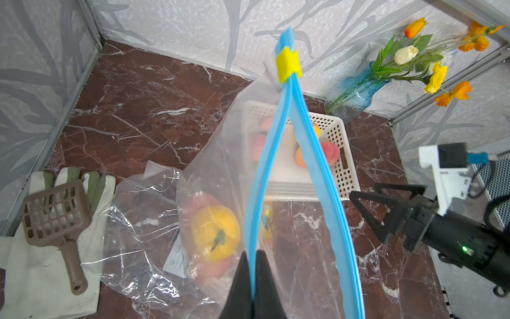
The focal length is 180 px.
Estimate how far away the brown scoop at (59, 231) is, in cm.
31.5
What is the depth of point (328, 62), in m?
0.63
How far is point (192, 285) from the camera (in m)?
0.38
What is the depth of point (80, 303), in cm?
31.4
